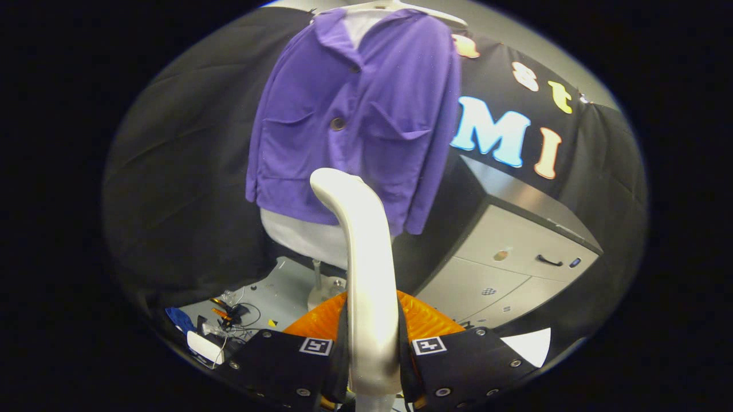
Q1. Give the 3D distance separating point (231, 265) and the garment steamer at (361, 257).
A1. approx. 1.173 meters

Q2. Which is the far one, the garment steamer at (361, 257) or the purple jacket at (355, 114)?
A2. the purple jacket

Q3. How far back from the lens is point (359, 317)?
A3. approx. 0.093 meters

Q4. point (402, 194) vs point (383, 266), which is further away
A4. point (402, 194)

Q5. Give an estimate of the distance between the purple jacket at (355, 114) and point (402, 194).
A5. approx. 0.173 meters

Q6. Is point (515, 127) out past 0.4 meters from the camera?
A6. yes

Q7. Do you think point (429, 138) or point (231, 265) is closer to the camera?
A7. point (429, 138)

